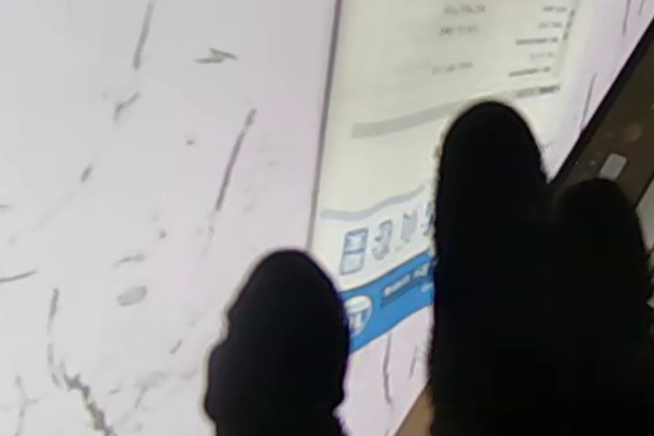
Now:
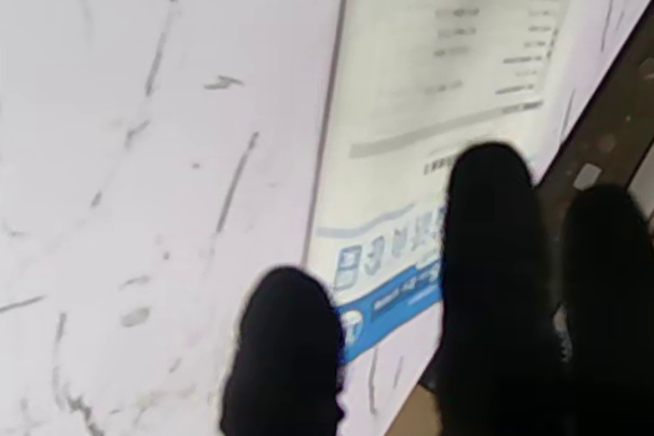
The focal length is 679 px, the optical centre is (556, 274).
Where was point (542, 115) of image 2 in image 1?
[560, 99]
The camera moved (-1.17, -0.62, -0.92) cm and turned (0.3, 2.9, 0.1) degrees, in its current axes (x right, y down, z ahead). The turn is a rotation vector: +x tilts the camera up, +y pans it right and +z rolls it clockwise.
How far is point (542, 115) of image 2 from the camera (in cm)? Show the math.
Same point in image 1: (560, 99)
Lens distortion: small
Without the rotation = (560, 99) rotated by (-0.3, -2.9, -0.1) degrees = (525, 103)
Parallax in x = 525 − 542 = -17 px
Pixels from centre = 525 − 556 = -31 px
Depth = (focal length × move right − pixels from centre × move ahead) / parallax = (679 × (-1.17) − (-31) × (-0.92)) / (-17) = (-794.43 − 28.52) / (-17) = -822.95 / (-17) = 48.4 cm
